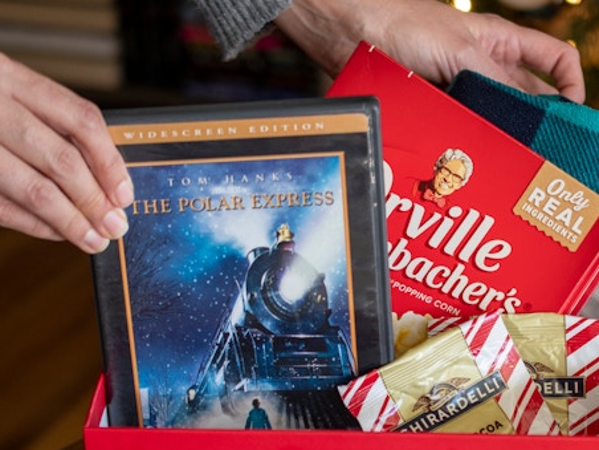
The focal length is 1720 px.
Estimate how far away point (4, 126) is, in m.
0.774
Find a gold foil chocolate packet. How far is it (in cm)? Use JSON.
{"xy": [453, 388], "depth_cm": 86.5}
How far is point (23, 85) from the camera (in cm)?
77.2
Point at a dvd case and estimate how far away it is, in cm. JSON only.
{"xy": [244, 264], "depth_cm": 83.6}
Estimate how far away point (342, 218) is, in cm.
83.3
